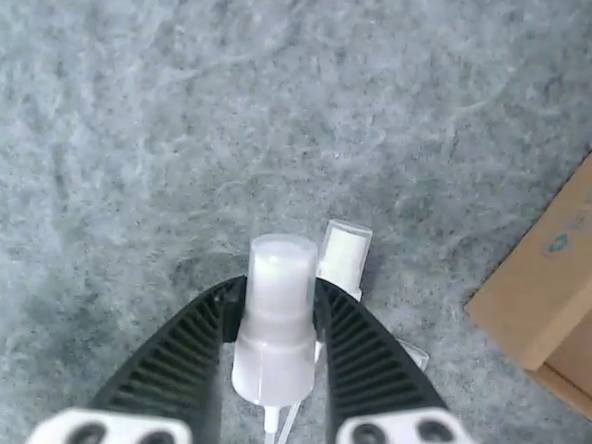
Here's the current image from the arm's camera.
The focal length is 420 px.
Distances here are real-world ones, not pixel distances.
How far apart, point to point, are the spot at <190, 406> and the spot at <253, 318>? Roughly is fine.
About 4 centimeters, straight-line.

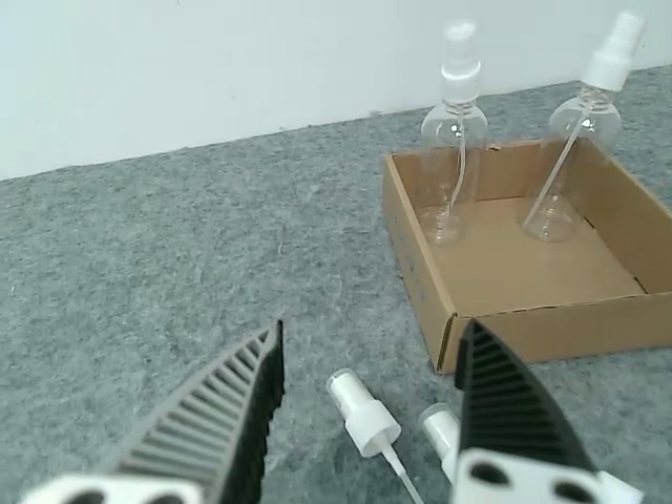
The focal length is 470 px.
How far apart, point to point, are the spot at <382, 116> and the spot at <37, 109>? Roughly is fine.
About 30 centimeters, straight-line.

